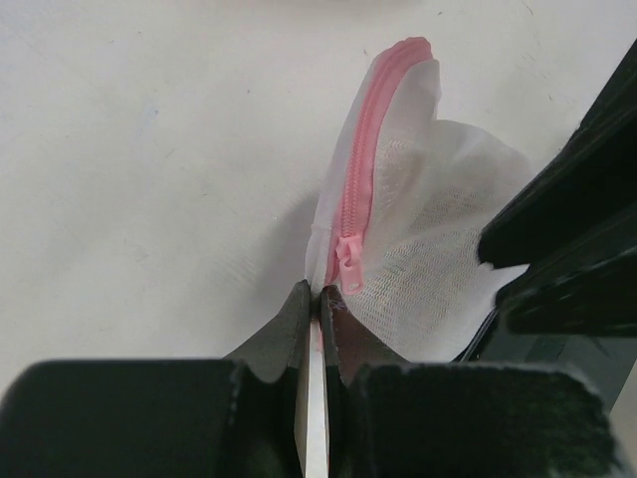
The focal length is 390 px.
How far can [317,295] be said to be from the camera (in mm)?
138

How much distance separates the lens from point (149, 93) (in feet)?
1.034

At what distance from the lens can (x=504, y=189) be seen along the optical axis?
18.0cm

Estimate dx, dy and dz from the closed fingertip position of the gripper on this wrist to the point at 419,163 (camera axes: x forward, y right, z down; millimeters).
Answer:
(11, 42, -51)

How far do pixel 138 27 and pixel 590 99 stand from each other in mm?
444

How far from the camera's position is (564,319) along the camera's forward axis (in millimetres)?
83

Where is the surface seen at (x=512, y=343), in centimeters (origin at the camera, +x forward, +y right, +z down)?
(34.3, 17.0, 8.6)

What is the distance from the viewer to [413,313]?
0.171 metres

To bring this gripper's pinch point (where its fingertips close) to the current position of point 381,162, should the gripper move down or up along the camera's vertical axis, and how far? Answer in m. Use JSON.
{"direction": "up", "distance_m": 0.048}

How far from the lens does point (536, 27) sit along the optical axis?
0.405 m

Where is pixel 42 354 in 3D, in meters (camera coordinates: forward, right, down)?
(0.272, -0.196, 0.076)

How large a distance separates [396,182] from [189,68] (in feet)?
0.833

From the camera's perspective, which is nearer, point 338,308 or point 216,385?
point 216,385

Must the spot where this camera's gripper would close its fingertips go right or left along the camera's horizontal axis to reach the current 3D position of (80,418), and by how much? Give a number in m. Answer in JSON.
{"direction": "left", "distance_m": 0.018}

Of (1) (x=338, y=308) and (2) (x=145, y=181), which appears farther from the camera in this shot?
(2) (x=145, y=181)

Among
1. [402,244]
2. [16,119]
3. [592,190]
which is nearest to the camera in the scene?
[592,190]

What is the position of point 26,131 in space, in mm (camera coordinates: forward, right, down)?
(293, -223, -86)

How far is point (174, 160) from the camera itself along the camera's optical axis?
1.020ft

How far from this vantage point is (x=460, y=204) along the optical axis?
0.173m

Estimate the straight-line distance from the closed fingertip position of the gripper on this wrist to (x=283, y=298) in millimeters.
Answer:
165

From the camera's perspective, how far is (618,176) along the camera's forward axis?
3.46 inches

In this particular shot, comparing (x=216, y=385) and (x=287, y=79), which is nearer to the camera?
(x=216, y=385)

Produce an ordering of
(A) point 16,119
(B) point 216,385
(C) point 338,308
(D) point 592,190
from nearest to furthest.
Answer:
(B) point 216,385
(D) point 592,190
(C) point 338,308
(A) point 16,119

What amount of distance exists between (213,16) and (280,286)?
0.240 m

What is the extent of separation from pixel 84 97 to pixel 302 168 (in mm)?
181

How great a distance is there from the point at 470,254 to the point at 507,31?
34.0 centimetres

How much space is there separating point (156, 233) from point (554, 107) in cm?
39.9
